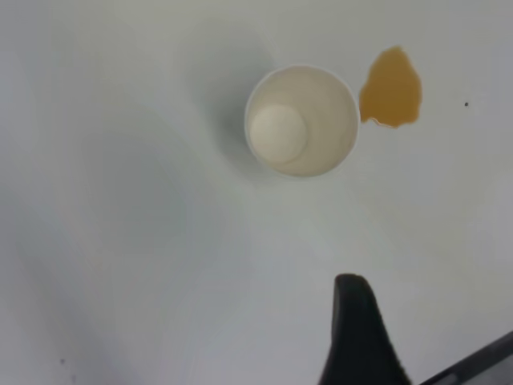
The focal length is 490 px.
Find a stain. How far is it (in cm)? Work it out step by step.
Location: (390, 95)
Endpoints: (385, 124), (400, 47)
Span in pixels = √((400 - 385)² + (124 - 47)²) = 78 px
Real span ≈ 8.0 cm
Depth = focal length · real span / span in pixels = 490 · 8.0 / 78 = 50.3 cm
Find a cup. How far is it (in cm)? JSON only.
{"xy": [301, 119], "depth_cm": 49.1}
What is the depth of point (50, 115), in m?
0.467
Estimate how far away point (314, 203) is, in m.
0.503
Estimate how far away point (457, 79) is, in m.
0.523
